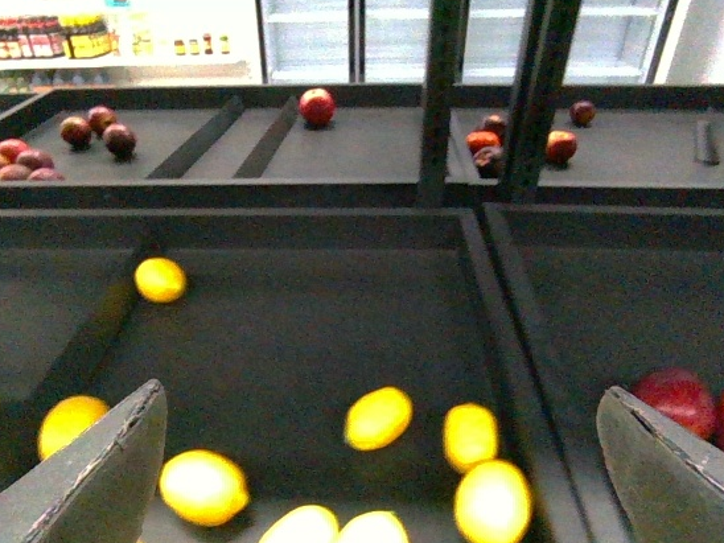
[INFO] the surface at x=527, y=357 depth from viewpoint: 0.609 m
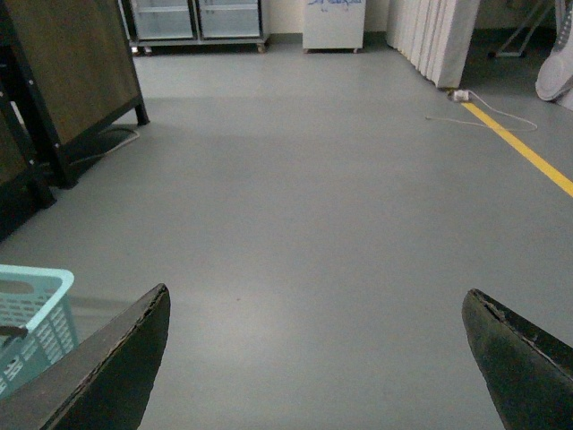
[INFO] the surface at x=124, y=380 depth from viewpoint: 0.076 m
